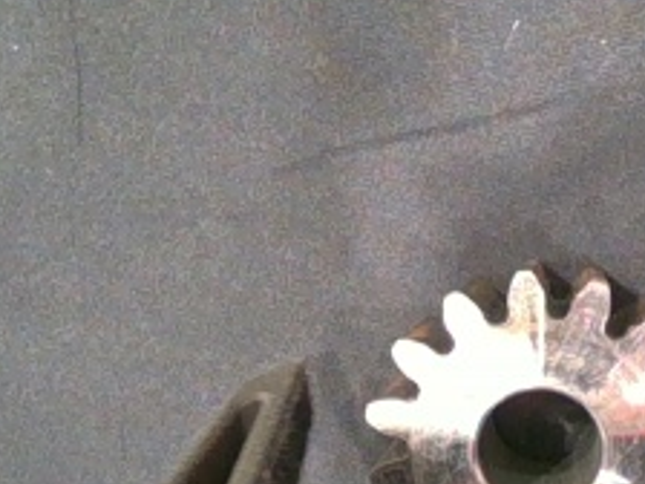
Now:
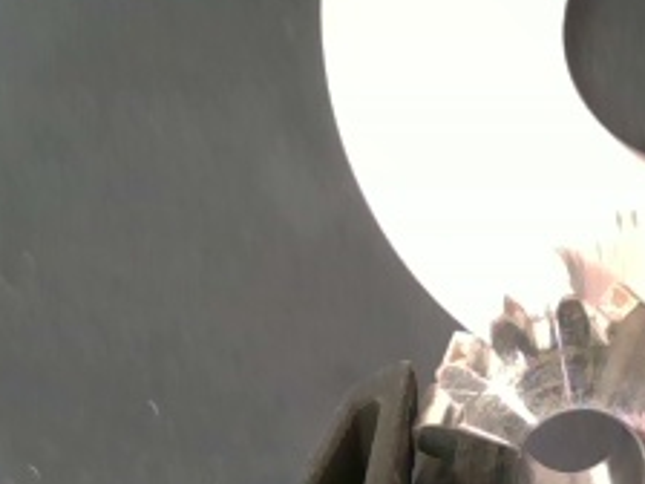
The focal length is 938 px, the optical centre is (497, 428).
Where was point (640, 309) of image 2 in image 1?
moved
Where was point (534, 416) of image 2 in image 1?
moved
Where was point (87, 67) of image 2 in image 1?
out of view
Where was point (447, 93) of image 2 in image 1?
out of view
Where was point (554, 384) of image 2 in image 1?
moved
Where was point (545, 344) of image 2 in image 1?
moved
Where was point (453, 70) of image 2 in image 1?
out of view
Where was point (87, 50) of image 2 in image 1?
out of view
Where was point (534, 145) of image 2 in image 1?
out of view
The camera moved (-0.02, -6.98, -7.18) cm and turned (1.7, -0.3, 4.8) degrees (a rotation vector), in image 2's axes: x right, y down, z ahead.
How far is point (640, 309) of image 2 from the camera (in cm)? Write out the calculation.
Same point in image 1: it moved, so can't triangulate
Depth ≈ 10.9 cm
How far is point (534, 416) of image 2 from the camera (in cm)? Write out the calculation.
Same point in image 1: it moved, so can't triangulate
Depth ≈ 11.0 cm
